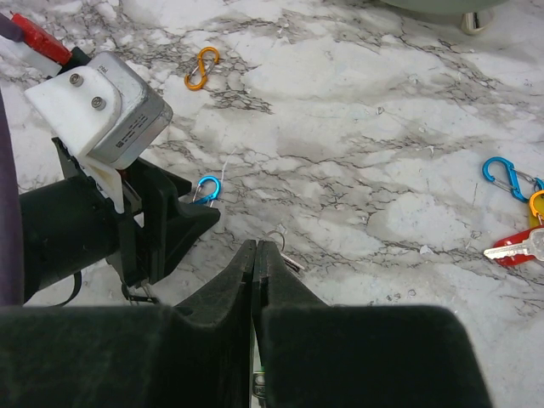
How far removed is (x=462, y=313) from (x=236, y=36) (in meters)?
0.34

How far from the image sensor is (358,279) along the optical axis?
0.28 metres

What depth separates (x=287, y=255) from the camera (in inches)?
11.63

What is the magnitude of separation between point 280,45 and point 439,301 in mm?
286

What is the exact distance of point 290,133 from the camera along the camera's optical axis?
0.32m

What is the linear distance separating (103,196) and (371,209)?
21.0cm

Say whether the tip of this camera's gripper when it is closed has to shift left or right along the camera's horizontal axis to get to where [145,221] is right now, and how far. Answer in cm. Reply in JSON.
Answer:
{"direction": "left", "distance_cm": 7.7}

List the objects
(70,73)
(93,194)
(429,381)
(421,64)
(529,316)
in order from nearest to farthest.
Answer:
1. (429,381)
2. (70,73)
3. (93,194)
4. (529,316)
5. (421,64)

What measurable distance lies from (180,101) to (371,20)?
0.699ft

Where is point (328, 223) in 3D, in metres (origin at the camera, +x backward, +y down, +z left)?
(-0.296, 0.016, -0.048)

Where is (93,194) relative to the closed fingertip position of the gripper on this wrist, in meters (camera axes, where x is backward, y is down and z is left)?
(-0.047, -0.025, 0.099)

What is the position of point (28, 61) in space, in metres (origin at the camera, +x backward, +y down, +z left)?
(-0.147, -0.064, 0.109)

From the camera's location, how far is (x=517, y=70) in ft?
0.99

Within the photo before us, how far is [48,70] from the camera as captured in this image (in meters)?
0.15

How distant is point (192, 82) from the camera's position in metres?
0.35

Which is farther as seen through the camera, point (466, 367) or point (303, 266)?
point (303, 266)

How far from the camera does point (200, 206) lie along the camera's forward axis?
27.5 centimetres

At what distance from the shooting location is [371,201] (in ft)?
0.97

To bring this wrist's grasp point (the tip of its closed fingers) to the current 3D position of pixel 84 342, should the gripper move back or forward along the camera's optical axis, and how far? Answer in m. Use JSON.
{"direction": "back", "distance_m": 0.117}

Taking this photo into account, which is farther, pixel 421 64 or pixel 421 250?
pixel 421 64

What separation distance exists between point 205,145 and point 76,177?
0.485ft

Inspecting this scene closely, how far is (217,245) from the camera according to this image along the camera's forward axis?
1.011 ft

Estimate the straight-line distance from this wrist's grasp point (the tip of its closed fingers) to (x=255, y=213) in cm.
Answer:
16.1

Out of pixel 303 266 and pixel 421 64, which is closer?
pixel 303 266

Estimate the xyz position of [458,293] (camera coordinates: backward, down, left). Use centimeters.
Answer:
(-26.6, 7.1, -14.9)

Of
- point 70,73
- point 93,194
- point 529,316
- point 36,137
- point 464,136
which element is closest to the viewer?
point 70,73

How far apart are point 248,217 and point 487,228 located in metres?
0.20
